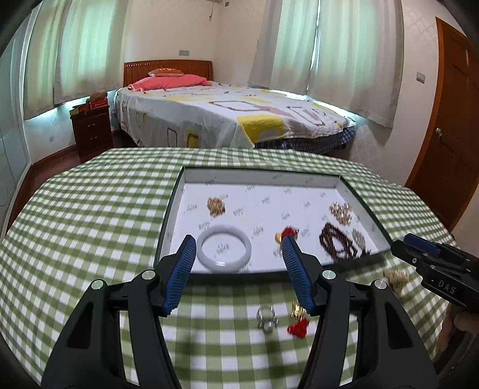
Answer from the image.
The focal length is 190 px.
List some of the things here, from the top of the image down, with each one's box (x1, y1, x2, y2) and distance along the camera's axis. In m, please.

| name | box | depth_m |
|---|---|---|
| bed | [112, 60, 355, 154] | 0.557 |
| red pillow | [128, 75, 211, 92] | 1.534 |
| wooden nightstand | [71, 106, 113, 163] | 1.378 |
| white tray | [156, 168, 390, 273] | 0.308 |
| gold brooch | [207, 197, 225, 218] | 0.288 |
| gold brooch | [329, 202, 352, 226] | 0.301 |
| dark brown bead bracelet | [319, 222, 357, 263] | 0.232 |
| white ring | [197, 225, 251, 273] | 0.201 |
| red and gold ornament | [275, 226, 299, 245] | 0.256 |
| silver hair clip | [257, 306, 278, 334] | 0.144 |

